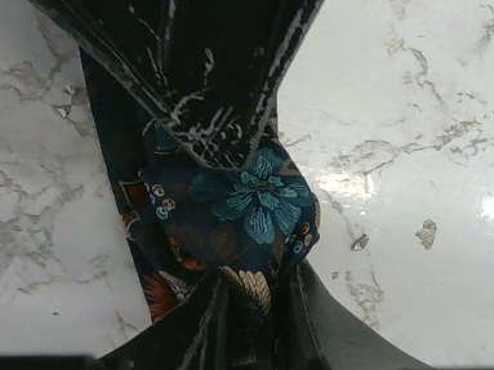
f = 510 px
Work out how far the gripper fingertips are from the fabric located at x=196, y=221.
0.033 m
